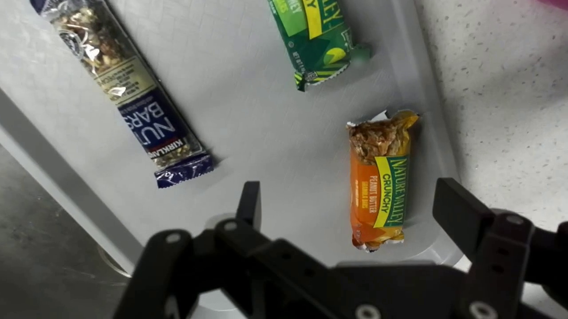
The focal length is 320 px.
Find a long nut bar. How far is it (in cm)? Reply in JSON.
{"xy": [128, 84], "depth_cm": 21.5}
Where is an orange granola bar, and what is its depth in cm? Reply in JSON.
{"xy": [380, 191], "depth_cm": 24.3}
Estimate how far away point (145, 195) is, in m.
0.28
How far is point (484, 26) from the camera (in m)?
0.21
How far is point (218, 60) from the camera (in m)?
0.23
